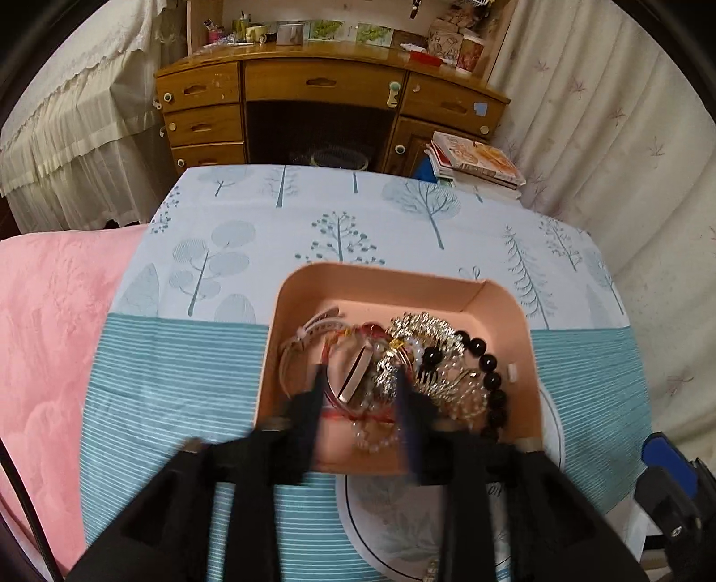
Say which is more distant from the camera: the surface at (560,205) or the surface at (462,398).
surface at (560,205)
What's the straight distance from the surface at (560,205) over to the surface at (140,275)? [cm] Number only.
82.5
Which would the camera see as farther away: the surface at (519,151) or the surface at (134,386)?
surface at (519,151)
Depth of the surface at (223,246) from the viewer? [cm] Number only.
23.0
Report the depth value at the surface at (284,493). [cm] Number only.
14.3
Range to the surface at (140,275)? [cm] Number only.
20.2
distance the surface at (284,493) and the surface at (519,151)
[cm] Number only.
97.7
